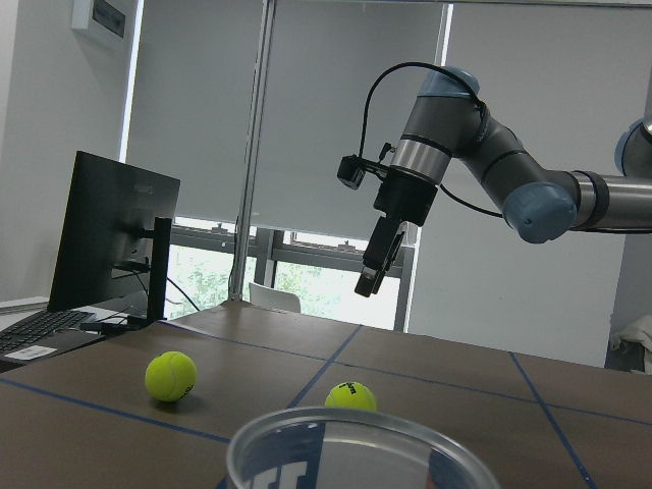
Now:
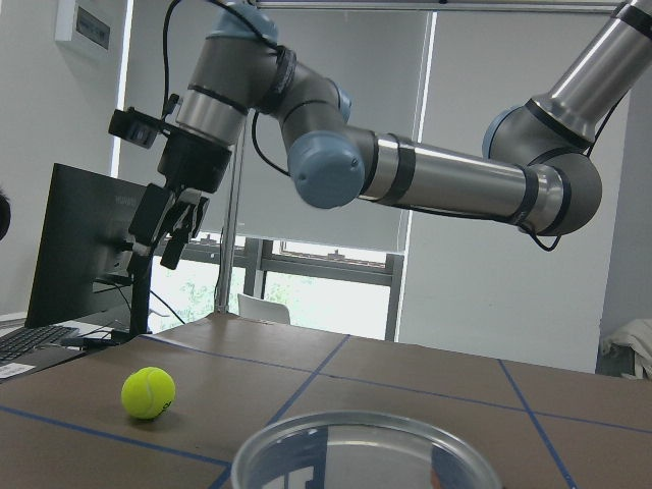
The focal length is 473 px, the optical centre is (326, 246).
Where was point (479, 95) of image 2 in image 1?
[494, 87]
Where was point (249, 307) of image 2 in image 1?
[259, 295]
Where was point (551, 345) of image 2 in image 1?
[561, 340]
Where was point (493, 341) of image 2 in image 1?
[502, 335]
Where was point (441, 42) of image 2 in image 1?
[457, 33]
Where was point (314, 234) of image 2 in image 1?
[325, 225]
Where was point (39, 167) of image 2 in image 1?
[54, 154]
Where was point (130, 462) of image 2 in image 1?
[156, 442]
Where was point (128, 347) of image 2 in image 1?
[147, 332]
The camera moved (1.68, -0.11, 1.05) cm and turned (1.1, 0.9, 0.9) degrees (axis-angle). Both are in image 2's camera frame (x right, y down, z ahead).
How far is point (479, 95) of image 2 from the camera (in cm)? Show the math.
Same point in image 1: (494, 87)
Lens distortion: small
Corrected for the turn = (494, 87) rotated by (-1.1, -0.9, -0.9) degrees = (482, 95)
Parallax in x = 482 - 479 = 3 px, too small to triangulate
Estimated depth ≈ 237.8 cm
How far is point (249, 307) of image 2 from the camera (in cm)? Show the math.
Same point in image 1: (259, 295)
Lens distortion: small
Corrected for the turn = (259, 295) rotated by (-1.1, -0.9, -0.9) degrees = (252, 305)
Parallax in x = 252 - 249 = 3 px, too small to triangulate
Estimated depth ≈ 214.3 cm
